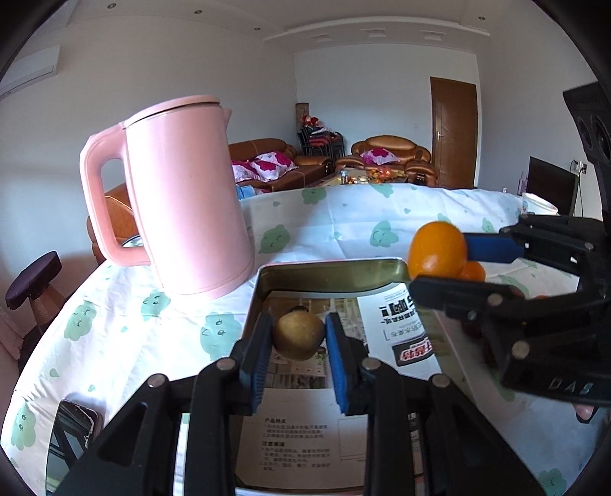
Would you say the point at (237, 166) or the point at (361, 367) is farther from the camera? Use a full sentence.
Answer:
As for the point at (237, 166) and the point at (361, 367), the farther away is the point at (237, 166).
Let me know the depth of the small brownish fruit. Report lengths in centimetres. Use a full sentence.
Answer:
Measured from the camera, the small brownish fruit is 10.5 centimetres away.
